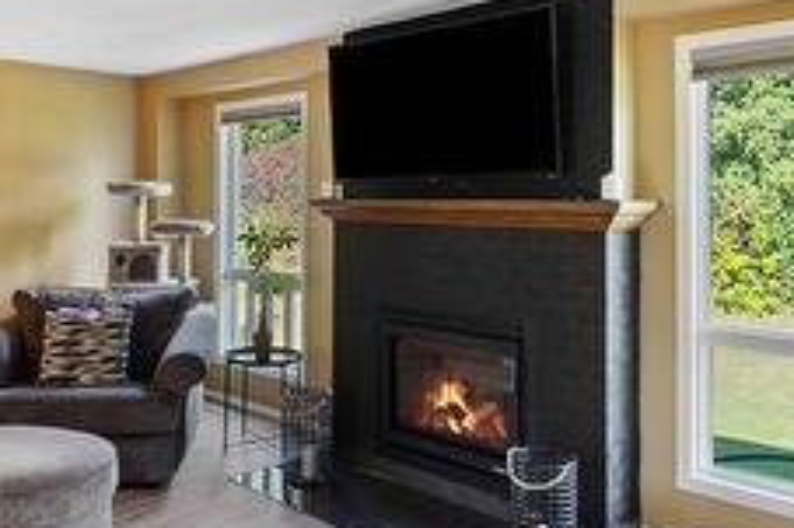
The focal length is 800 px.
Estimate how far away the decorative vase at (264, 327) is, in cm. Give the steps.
Edge pixels: (262, 291), (264, 364)
True size ≈ 39.1 cm
Size in the image = sqrt((264 - 262)^2 + (364 - 291)^2) = 73 px
Depth = focal length * true size / size in the image = 800 * 39.1 / 73 = 428.5 cm
